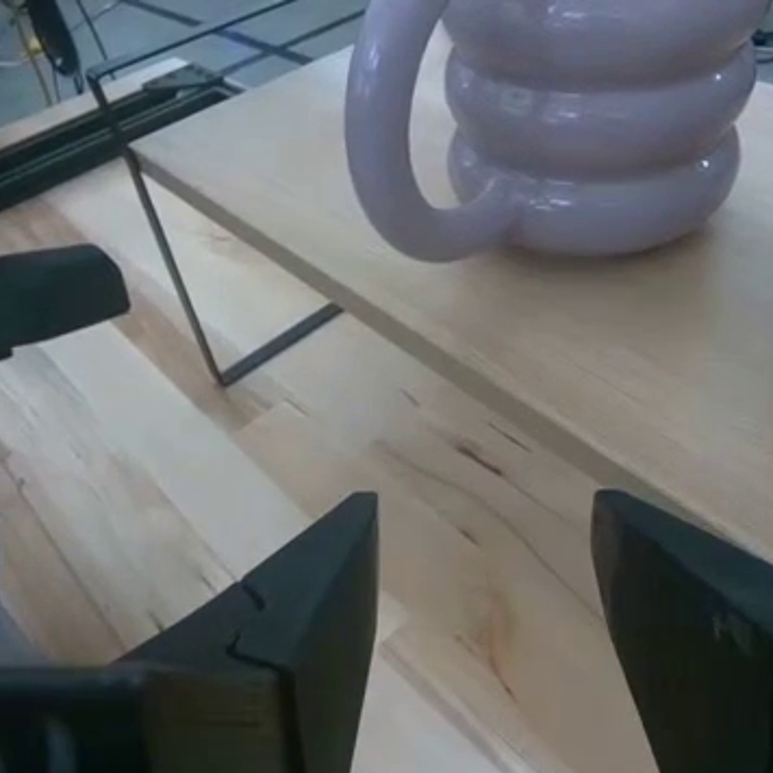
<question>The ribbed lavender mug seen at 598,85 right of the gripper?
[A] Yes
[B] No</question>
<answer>A</answer>
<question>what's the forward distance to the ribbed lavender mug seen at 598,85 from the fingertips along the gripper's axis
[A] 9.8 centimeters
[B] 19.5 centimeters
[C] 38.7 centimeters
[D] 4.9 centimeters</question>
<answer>A</answer>
